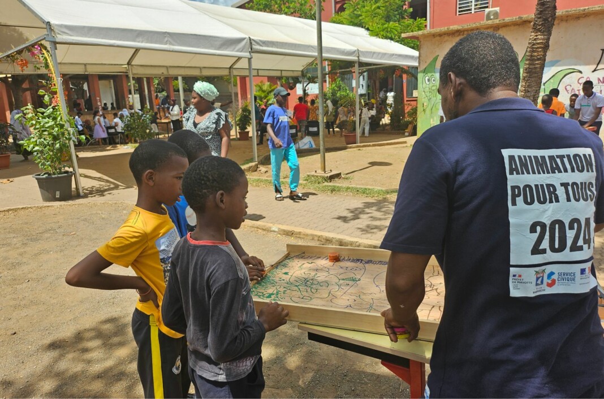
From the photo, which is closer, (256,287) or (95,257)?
(95,257)

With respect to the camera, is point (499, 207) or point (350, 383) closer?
point (499, 207)

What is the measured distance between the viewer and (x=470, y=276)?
3.93ft

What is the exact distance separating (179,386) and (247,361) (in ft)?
2.06

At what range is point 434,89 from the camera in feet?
36.3

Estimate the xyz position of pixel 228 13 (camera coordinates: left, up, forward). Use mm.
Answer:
(2122, 5398, 12398)

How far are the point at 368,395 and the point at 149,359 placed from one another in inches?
54.6

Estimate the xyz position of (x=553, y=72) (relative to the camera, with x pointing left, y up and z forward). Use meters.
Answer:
(-5.58, 2.82, 9.48)

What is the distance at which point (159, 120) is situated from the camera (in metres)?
25.9

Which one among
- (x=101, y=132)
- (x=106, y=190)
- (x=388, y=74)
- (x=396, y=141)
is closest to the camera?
(x=106, y=190)

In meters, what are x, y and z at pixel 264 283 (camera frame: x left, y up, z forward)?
(0.19, -0.44, 2.24)

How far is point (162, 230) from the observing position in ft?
6.33

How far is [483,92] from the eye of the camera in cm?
130

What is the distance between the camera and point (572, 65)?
922 cm

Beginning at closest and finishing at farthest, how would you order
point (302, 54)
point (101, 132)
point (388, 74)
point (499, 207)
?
point (499, 207)
point (302, 54)
point (101, 132)
point (388, 74)

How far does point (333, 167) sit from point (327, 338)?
8.88 meters

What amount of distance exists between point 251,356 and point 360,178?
7.76 meters

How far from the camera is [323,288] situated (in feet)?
7.11

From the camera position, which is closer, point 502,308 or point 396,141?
point 502,308

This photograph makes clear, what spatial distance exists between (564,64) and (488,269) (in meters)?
10.1

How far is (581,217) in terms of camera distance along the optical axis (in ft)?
3.93

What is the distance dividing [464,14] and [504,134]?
18077mm

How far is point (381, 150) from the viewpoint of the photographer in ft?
44.1
